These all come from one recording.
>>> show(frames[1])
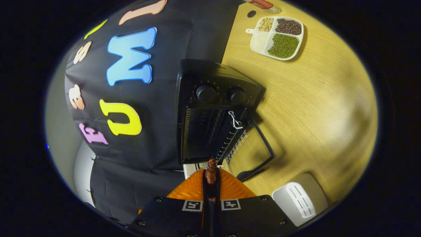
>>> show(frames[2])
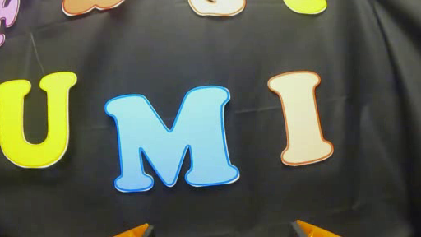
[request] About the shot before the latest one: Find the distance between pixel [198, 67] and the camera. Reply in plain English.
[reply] 21.5 centimetres.
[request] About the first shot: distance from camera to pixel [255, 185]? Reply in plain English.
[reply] Depth: 25.1 centimetres.
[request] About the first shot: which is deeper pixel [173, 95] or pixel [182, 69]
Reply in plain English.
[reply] Pixel [173, 95] is the more distant one.
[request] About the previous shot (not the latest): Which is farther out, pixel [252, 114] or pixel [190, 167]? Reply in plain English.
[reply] I'd go with pixel [190, 167].
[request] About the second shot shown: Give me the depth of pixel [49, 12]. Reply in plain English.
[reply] Maybe 65.1 centimetres.
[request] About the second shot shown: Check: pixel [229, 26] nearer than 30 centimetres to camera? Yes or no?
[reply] No.
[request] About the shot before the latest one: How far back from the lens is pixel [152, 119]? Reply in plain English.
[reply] Pixel [152, 119] sits about 58.9 centimetres away.
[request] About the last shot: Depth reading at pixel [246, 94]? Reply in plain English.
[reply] Maybe 67.3 centimetres.
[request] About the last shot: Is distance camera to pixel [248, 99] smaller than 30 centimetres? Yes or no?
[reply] No.
